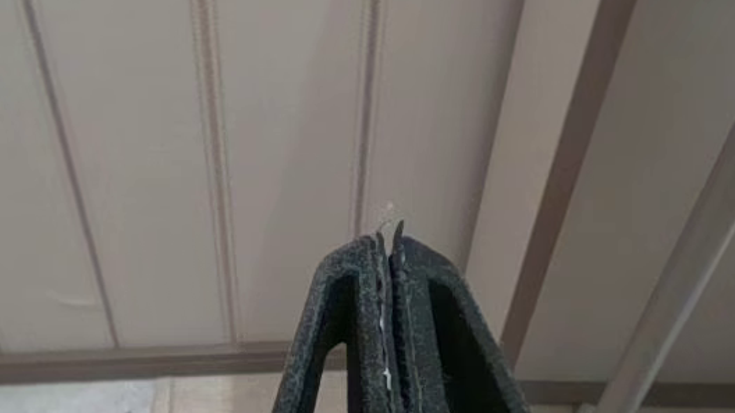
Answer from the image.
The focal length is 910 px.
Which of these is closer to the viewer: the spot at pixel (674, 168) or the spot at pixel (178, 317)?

the spot at pixel (674, 168)

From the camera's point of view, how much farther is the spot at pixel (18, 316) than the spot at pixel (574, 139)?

38.8 centimetres

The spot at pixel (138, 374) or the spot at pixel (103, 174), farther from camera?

the spot at pixel (138, 374)

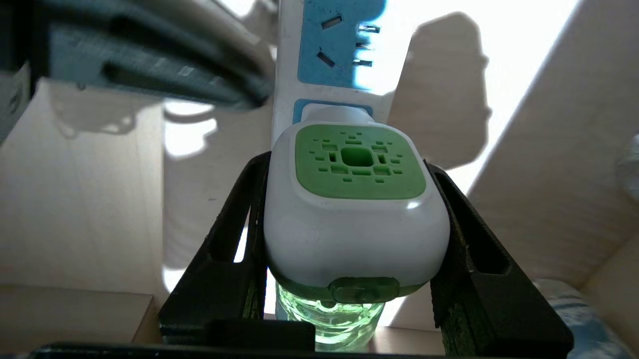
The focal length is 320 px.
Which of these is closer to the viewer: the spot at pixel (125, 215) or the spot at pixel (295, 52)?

the spot at pixel (295, 52)

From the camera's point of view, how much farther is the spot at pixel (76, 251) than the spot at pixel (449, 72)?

105.4 centimetres

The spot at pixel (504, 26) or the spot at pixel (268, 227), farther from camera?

the spot at pixel (504, 26)

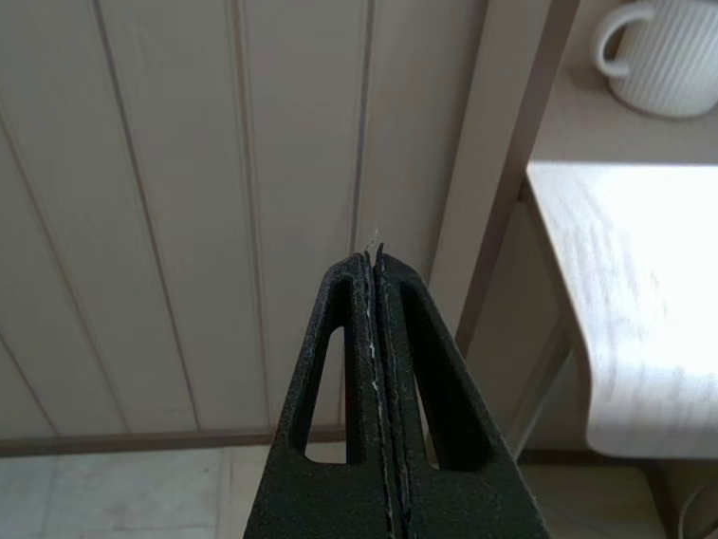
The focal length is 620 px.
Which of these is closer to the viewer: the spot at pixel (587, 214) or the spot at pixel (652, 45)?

the spot at pixel (587, 214)

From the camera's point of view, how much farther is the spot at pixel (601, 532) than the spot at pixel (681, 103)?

54.5 centimetres

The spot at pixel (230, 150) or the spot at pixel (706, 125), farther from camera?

the spot at pixel (230, 150)

